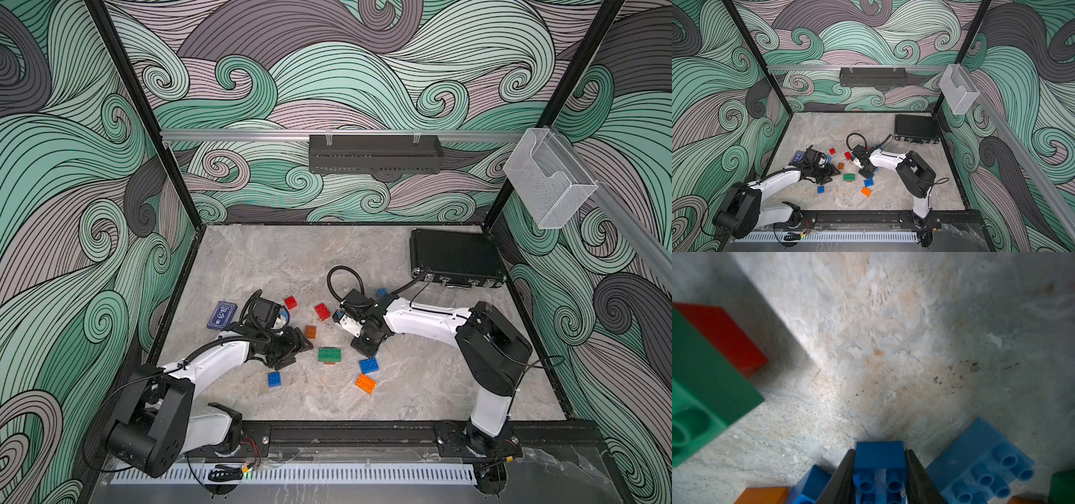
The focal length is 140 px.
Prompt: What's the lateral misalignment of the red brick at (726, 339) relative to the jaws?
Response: Left 2.8 inches.

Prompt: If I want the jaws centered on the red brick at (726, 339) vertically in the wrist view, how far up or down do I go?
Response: Up 2.9 inches.

